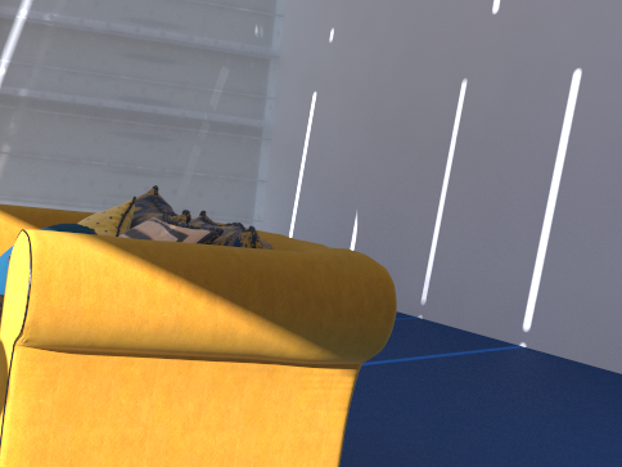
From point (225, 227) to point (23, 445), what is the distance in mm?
918

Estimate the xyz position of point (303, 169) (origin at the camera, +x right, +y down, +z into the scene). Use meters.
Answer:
(-0.08, -0.73, 12.85)

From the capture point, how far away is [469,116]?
9949 millimetres

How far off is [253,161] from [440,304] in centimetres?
422

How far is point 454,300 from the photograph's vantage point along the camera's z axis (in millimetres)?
9948

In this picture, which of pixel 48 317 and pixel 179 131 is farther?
pixel 179 131

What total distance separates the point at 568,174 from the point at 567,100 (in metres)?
0.57

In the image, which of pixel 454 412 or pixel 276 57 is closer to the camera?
pixel 454 412

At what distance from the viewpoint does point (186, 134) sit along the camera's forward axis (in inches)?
522

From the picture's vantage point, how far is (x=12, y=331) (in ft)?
8.96

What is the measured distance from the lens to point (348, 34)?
1212 cm

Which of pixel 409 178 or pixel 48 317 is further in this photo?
pixel 409 178

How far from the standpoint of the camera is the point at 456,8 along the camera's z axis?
33.7 feet

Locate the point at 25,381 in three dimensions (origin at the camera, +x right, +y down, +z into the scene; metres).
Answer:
(-0.70, 0.36, 2.78)

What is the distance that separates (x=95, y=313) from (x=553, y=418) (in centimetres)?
372

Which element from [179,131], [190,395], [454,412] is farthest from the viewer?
[179,131]

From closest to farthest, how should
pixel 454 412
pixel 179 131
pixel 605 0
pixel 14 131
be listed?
pixel 454 412, pixel 605 0, pixel 14 131, pixel 179 131

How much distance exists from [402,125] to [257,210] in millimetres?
3247

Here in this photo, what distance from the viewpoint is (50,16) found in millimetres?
12455

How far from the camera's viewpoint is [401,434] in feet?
16.5

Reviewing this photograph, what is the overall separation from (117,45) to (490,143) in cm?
507

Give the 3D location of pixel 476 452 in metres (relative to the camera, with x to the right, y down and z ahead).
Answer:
(0.68, 0.91, 4.86)

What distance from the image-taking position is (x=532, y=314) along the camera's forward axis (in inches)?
353
